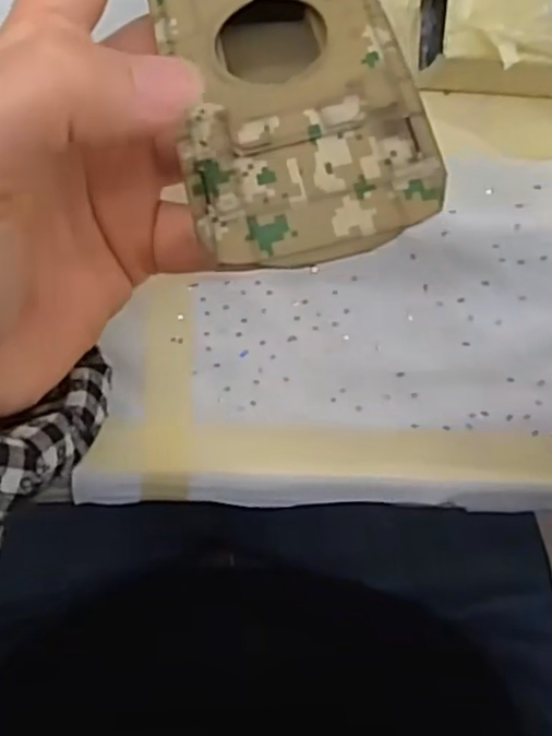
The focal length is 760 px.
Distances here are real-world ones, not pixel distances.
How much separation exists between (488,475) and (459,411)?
2.2cm

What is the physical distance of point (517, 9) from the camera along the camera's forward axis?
212 millimetres

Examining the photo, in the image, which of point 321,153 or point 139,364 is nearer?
point 321,153

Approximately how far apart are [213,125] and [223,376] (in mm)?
103

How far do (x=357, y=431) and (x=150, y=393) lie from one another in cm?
6.5

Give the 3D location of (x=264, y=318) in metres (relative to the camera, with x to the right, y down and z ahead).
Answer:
(-0.004, -0.017, 0.244)

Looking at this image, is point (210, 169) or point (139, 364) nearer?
point (210, 169)

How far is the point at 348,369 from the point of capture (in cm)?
24.9

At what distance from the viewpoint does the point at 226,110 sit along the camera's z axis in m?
0.156

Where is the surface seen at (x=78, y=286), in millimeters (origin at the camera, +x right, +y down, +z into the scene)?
(-49, -20, 182)

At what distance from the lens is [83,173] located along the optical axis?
181 mm

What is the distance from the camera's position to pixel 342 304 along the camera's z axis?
0.247 meters

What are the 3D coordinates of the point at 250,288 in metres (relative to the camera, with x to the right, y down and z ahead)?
(-0.009, -0.026, 0.242)

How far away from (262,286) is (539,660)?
0.310m

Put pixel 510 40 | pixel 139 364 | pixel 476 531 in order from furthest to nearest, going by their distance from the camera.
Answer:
pixel 476 531 → pixel 139 364 → pixel 510 40

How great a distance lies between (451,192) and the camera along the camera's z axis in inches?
9.75

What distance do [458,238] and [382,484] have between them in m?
0.081

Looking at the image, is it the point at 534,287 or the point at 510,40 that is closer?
the point at 510,40

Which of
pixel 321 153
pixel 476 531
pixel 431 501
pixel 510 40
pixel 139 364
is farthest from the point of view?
pixel 476 531

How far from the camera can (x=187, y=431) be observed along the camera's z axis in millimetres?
243

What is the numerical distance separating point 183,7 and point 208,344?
107 mm

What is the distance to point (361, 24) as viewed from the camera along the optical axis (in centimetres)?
15.9

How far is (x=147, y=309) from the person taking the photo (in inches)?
9.25
